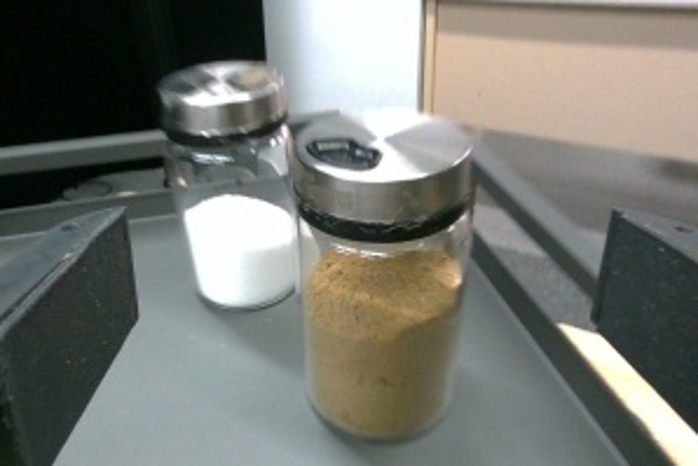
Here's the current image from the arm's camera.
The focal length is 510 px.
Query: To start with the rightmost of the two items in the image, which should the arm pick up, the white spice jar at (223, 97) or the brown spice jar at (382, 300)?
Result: the brown spice jar
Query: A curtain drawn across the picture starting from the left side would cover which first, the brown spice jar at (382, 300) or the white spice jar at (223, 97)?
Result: the white spice jar
